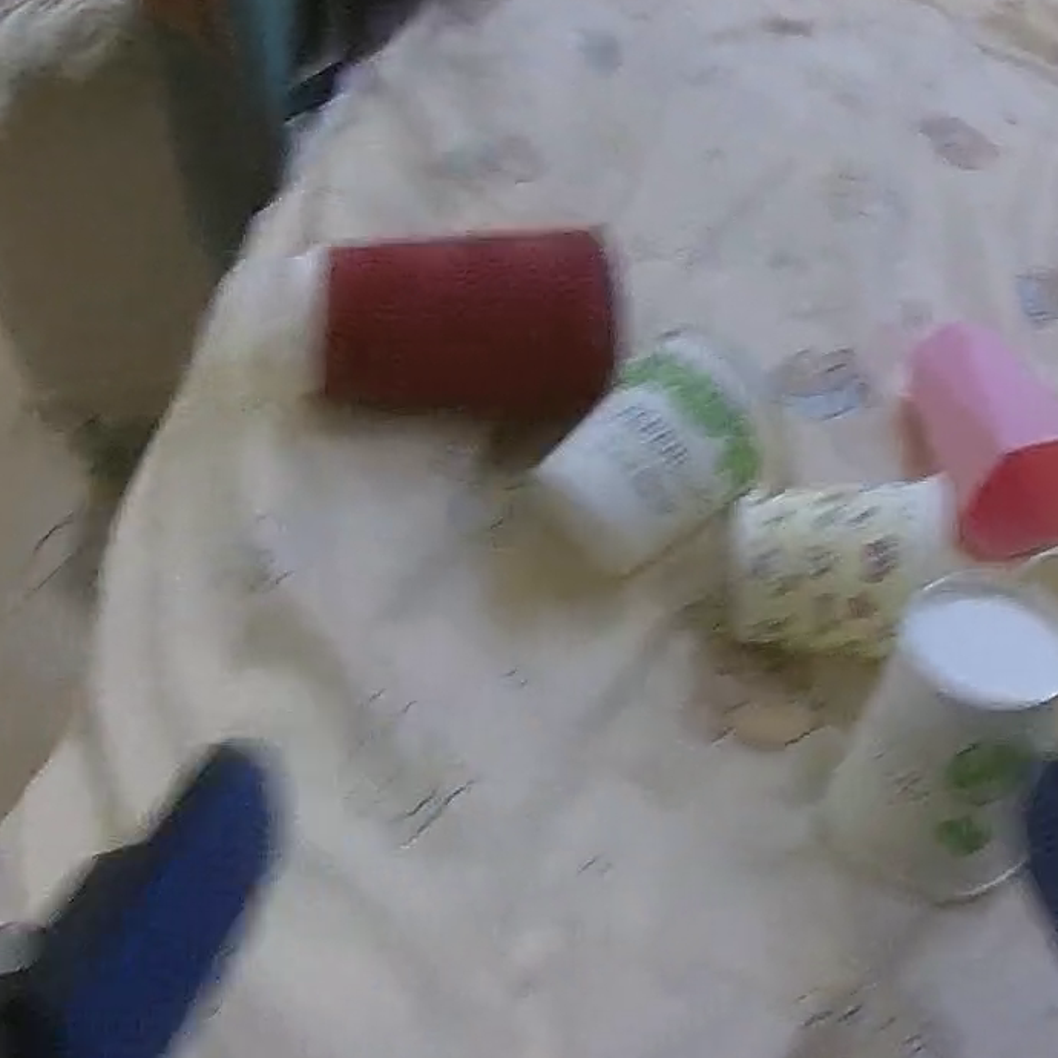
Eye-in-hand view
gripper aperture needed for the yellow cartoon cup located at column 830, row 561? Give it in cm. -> 7.5 centimeters
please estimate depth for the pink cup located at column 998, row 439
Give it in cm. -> 34.7 centimeters
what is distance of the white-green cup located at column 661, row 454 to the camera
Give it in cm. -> 33.7 centimeters
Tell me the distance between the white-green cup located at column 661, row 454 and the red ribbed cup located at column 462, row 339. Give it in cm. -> 8.9 centimeters
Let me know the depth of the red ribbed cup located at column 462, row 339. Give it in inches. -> 13.9 inches
